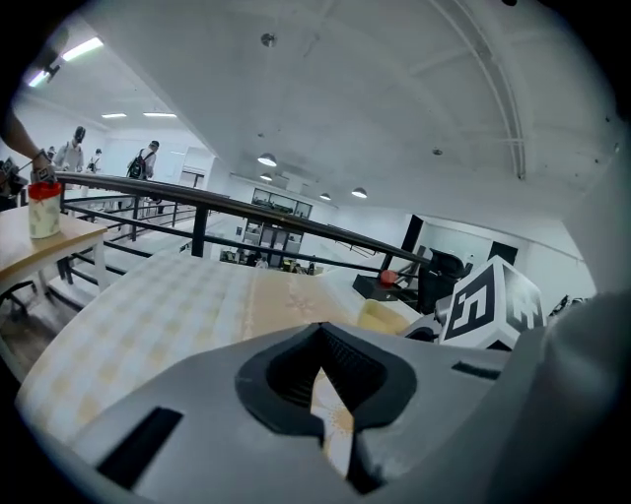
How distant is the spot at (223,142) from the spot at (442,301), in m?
4.99 metres
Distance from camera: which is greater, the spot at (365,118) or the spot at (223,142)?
the spot at (223,142)
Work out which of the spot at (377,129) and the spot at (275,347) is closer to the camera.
Should be the spot at (275,347).
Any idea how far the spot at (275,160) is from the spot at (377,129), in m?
That's roughly 2.64 metres.
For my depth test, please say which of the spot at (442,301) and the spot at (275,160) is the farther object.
The spot at (275,160) sits farther back.
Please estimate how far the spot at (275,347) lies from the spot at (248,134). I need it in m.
That's roughly 5.35 metres.
